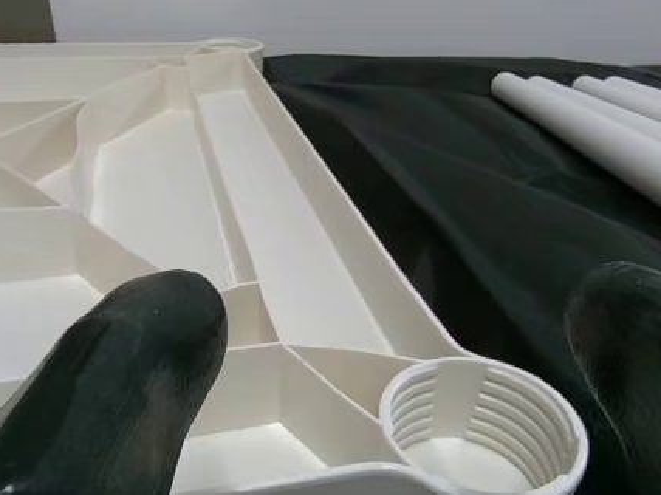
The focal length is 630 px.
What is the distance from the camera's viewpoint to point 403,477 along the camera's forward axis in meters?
0.147

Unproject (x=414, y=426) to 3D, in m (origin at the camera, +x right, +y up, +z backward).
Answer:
(0.023, -0.050, -0.173)

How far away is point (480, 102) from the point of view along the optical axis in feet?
1.776

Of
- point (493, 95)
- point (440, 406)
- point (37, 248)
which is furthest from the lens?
point (493, 95)

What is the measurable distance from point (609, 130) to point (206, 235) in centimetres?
29.2

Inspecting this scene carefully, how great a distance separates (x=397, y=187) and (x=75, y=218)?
0.578 ft

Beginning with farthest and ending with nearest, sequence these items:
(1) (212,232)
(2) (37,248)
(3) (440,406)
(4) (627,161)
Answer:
1. (4) (627,161)
2. (1) (212,232)
3. (2) (37,248)
4. (3) (440,406)

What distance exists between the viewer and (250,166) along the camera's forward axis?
382mm

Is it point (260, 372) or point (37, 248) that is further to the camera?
point (37, 248)

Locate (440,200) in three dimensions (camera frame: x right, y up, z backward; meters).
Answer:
(0.059, 0.025, -0.337)

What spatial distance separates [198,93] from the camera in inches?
20.02

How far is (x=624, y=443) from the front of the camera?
0.086 metres

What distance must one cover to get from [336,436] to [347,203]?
13.6 cm

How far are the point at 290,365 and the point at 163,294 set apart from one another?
102mm

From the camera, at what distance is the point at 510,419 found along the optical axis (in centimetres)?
17.3

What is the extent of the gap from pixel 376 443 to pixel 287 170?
0.236 metres

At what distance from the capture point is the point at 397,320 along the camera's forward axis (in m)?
0.227

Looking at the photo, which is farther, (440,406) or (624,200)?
(624,200)

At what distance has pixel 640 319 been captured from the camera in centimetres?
8.1

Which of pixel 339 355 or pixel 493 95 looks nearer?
pixel 339 355

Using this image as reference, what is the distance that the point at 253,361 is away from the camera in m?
0.185

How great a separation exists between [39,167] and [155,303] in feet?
0.957

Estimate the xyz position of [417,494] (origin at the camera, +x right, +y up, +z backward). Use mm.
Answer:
(21, -58, -146)
